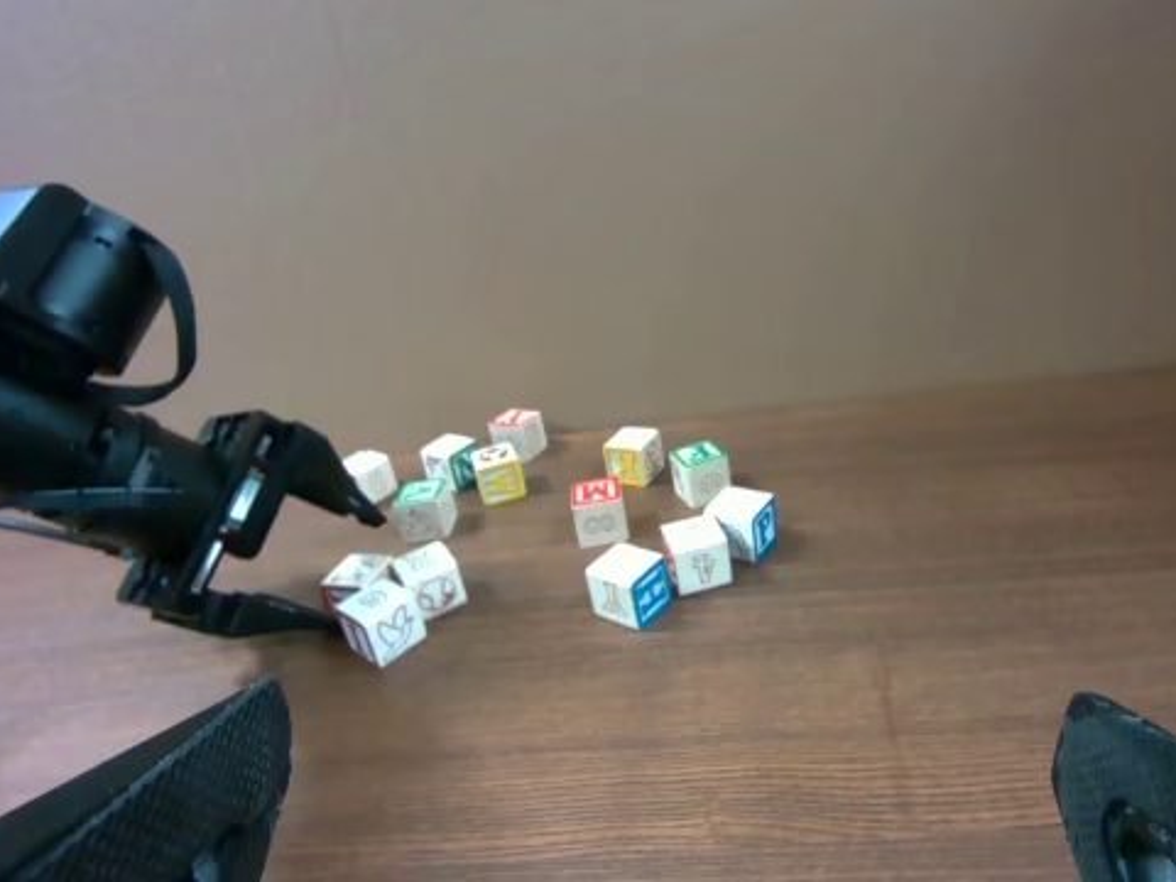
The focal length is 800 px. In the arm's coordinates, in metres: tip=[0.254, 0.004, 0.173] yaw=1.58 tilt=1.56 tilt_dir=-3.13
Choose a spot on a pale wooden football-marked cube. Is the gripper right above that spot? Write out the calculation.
Pale wooden football-marked cube: pixel (378, 613)
Where the gripper would land: below the image
Gap right in the image ≈ -0.174 m
Gap up in the image ≈ 0.254 m
Image right, in the arm's axes = (cos(yaw), sin(yaw)) = (cos(1.58), sin(1.58)) = (-0.009, 1.000)
Image up, in the arm's axes = (-sin(yaw), cos(yaw)) = (-1.000, -0.009)
Move = gap right * image right + gap up * image up = -0.174 * (-0.009, 1.000) + 0.254 * (-1.000, -0.009) = (-0.252, -0.176) m
New position = tip + move = (0.254, 0.004) + (-0.252, -0.176) = (0.002, -0.172) m
Length of the move = sqrt((-0.252)^2 + (-0.176)^2) = 0.307 m
Lined up (within 0.02 m)? 0.307 >= 0.02, so no
